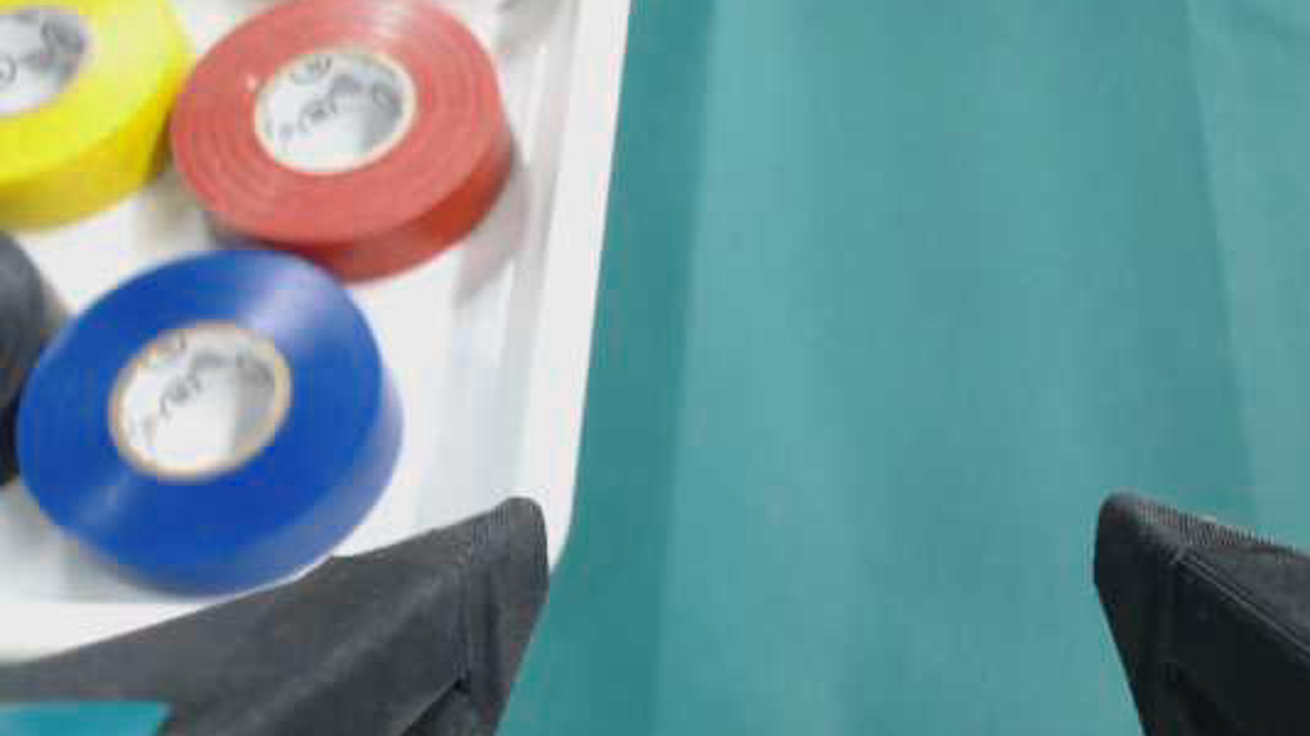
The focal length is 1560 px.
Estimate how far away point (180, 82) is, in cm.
37.5
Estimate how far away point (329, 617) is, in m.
0.12
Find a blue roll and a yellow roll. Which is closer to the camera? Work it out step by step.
Blue roll: at (209, 430), depth ≈ 33.5 cm
Yellow roll: at (94, 55), depth ≈ 36.9 cm
Compare the depths: 33.5 < 36.9
Closer to the camera: blue roll
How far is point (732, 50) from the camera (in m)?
0.39
